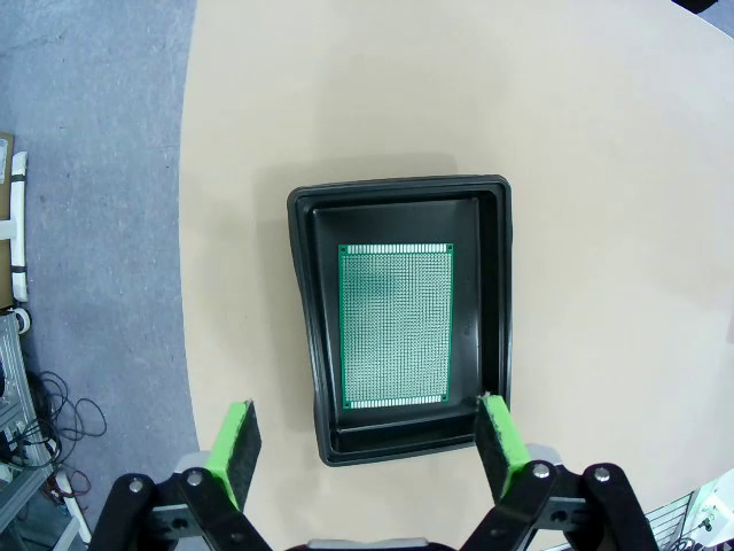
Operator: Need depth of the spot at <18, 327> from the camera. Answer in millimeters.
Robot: 1002 mm.
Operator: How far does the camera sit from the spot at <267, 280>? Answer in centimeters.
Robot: 27.2 cm.
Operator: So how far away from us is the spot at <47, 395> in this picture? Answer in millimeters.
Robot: 1122 mm.
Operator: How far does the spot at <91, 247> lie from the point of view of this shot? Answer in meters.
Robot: 1.062 m.
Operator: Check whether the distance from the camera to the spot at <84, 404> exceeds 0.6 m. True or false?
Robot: True.
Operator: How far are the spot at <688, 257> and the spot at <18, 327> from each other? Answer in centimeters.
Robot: 161.5 cm.
